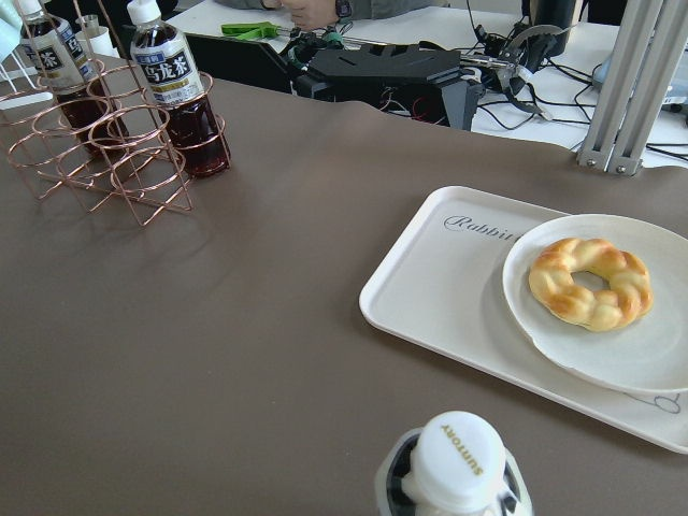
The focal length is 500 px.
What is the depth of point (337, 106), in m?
0.75
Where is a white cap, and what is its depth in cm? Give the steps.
Pixel: (459, 454)
Endpoints: (411, 458), (504, 466)
Size in the image = sqrt((504 - 411)**2 + (466 - 458)**2) = 93 px
Actual size ~ 3.2 cm
Distance = focal length * actual size / size in the image = 500 * 3.2 / 93 = 17.2 cm
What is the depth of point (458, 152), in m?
0.65
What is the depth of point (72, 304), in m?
0.52
